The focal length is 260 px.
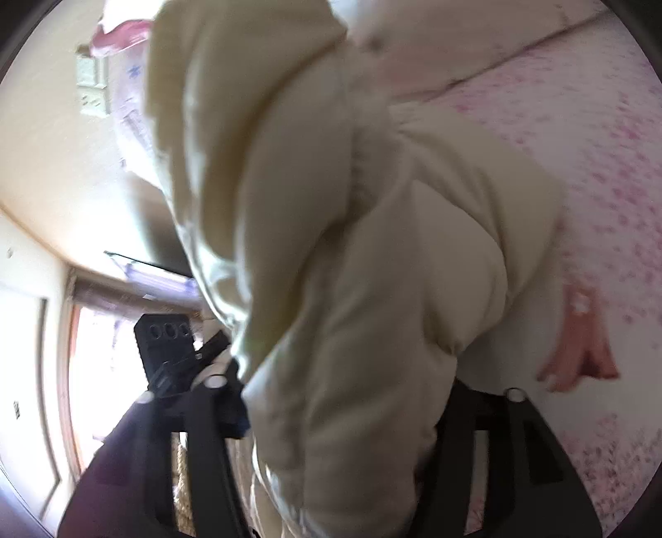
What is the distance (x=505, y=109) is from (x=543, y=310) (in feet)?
0.488

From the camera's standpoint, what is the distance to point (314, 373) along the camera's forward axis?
62mm

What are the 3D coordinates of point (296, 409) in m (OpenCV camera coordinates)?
(-0.009, 0.039, 0.063)

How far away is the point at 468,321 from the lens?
0.071 m

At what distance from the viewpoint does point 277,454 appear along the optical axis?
63mm

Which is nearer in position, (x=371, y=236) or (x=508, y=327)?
(x=371, y=236)

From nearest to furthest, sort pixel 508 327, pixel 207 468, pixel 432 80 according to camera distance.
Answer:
pixel 207 468
pixel 508 327
pixel 432 80

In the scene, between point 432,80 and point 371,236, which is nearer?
point 371,236

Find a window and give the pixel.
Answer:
(95, 364)

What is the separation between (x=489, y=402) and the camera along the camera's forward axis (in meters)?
0.069

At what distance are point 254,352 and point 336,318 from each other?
2.9 cm

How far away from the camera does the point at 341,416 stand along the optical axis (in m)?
0.059

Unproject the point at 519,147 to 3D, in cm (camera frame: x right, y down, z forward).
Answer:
(12.1, -7.8, 11.5)

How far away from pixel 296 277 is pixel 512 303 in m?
0.103

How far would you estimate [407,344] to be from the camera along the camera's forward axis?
0.061m

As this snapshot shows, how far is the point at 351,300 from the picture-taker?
0.061m

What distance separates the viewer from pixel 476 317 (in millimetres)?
73

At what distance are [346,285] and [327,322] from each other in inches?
0.40
